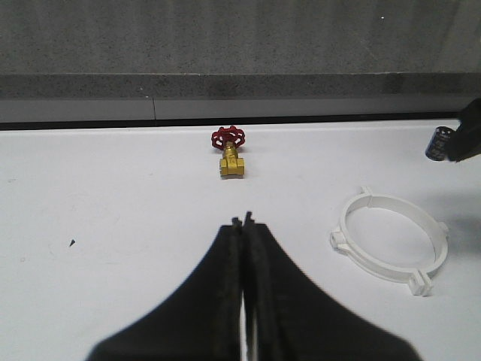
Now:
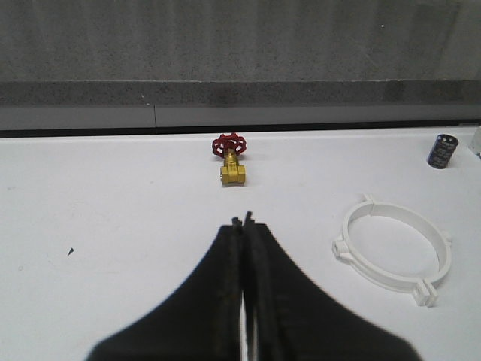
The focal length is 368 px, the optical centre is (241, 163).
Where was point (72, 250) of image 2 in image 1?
[73, 241]
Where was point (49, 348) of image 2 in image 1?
[51, 337]
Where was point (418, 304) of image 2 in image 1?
[414, 294]
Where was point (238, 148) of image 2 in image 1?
[237, 141]
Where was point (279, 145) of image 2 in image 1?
[278, 138]
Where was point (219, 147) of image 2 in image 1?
[218, 139]
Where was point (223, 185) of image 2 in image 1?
[222, 177]
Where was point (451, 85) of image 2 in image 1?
[450, 77]
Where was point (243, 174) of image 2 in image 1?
[242, 167]
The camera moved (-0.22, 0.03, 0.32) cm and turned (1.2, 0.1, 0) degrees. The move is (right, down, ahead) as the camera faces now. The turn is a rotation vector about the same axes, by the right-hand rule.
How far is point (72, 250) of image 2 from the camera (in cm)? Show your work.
Same point in image 1: (73, 241)
Lens distortion: small
Corrected for the turn = (73, 241) rotated by (-1.2, -0.1, 0) degrees = (71, 249)
Shift in x = 71 − 72 = -1 px, too small to triangulate
Estimated depth ≈ 43.1 cm
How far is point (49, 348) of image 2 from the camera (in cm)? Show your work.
Same point in image 1: (51, 337)
Lens distortion: small
Corrected for the turn = (51, 337) rotated by (-1.2, -0.1, 0) degrees = (48, 347)
Shift in x = 48 − 49 = -1 px, too small to triangulate
Estimated depth ≈ 34.4 cm
